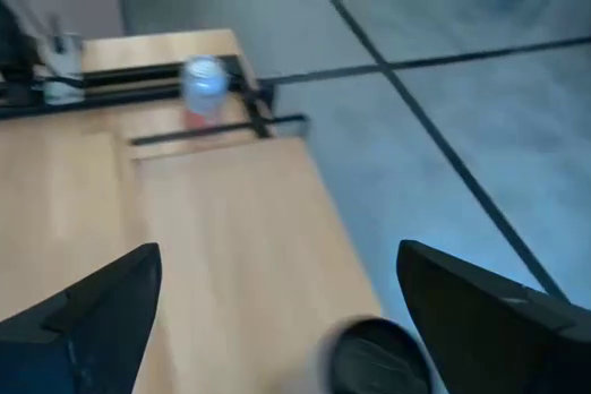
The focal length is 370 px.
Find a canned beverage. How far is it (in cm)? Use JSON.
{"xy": [205, 80], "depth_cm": 53.4}
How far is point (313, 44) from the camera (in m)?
2.005
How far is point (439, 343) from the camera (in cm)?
8.5
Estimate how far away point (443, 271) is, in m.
0.086
